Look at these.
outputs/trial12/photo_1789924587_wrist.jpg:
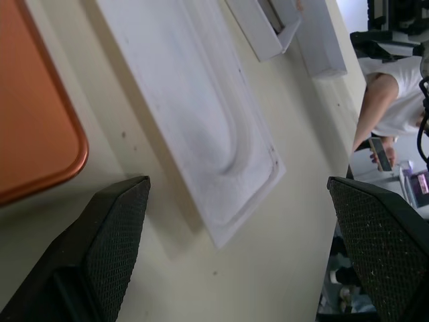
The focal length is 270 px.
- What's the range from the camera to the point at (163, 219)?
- 10.9 cm
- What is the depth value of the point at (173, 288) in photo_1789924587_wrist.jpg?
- 10.4 cm
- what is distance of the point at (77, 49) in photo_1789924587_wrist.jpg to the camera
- 9.8 cm
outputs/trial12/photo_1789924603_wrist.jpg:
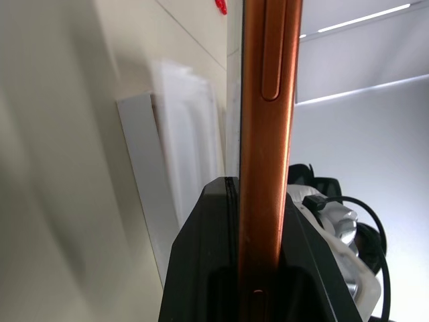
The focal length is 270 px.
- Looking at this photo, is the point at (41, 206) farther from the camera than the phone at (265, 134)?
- yes
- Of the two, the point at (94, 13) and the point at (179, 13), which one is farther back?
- the point at (179, 13)
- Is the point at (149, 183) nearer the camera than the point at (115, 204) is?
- no
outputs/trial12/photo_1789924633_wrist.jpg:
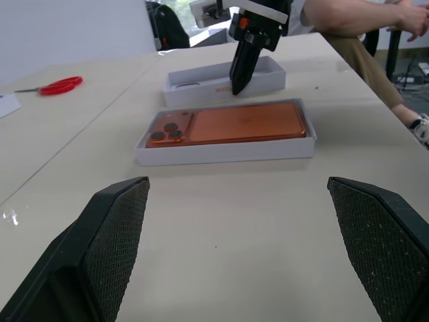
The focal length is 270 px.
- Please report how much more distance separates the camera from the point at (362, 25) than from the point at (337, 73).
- 42.1 cm
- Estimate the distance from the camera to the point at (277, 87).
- 39.0 cm
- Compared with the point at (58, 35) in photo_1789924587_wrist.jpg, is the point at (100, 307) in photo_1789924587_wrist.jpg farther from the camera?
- no
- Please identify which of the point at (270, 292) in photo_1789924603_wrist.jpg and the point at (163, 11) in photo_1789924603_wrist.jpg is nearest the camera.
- the point at (270, 292) in photo_1789924603_wrist.jpg
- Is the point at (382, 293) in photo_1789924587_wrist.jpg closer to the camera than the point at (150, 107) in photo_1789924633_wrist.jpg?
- yes
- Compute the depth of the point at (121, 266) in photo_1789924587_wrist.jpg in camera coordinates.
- 7.2 cm
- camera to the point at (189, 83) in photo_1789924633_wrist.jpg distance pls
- 46.4 cm
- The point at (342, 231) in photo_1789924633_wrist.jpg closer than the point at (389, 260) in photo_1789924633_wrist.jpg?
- no
